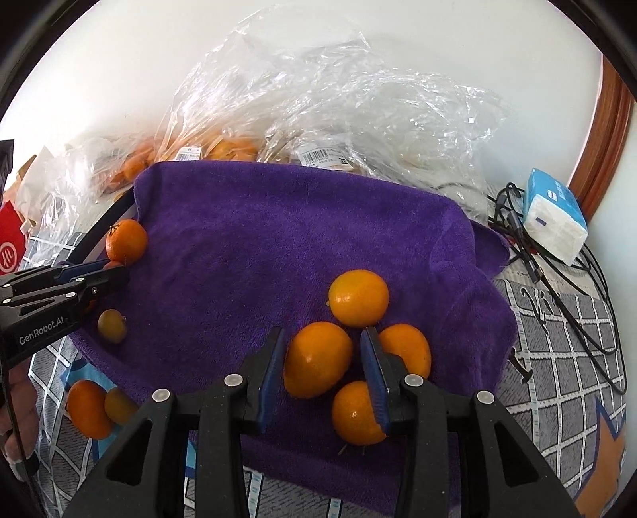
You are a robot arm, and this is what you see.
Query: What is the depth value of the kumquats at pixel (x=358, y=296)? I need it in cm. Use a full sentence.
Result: Seen from the camera, the kumquats at pixel (x=358, y=296) lies at a depth of 12.8 cm.
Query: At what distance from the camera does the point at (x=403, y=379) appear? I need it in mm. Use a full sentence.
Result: The point at (x=403, y=379) sits 76 mm from the camera.
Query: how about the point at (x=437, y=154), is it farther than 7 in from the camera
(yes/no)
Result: Yes
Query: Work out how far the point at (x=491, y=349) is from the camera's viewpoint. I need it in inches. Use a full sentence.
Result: From where the picture was taken, the point at (x=491, y=349) is about 4.1 in away.
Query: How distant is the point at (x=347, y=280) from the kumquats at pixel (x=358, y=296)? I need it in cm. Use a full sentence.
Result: Between the kumquats at pixel (x=358, y=296) and the point at (x=347, y=280), the distance is 1.1 cm.
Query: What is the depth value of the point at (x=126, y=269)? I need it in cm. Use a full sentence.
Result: From where the picture was taken, the point at (x=126, y=269) is about 14.3 cm away.
